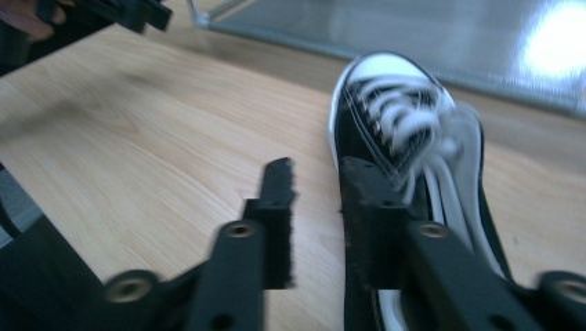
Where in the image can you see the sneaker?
[394,117]

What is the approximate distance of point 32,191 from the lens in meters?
0.26

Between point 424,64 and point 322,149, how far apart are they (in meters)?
0.15

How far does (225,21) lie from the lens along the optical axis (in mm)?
437

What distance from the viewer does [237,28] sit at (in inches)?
16.01

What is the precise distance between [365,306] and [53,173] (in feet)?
0.94

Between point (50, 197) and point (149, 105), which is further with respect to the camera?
point (149, 105)

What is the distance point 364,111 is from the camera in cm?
18.4

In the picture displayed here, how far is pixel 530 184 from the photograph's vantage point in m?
0.19

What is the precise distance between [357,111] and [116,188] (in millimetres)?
199

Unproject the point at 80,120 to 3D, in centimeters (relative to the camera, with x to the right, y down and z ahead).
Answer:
(-22.6, -4.8, 31.9)

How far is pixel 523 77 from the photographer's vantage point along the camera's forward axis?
0.26 meters

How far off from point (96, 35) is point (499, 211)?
589 mm

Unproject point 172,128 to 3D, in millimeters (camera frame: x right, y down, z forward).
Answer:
(-115, -35, 286)

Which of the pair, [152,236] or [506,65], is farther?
[506,65]

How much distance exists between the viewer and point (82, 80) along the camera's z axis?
0.38 metres

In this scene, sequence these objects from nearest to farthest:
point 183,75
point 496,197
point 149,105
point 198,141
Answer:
point 496,197, point 198,141, point 149,105, point 183,75

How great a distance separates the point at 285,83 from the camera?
1.018ft
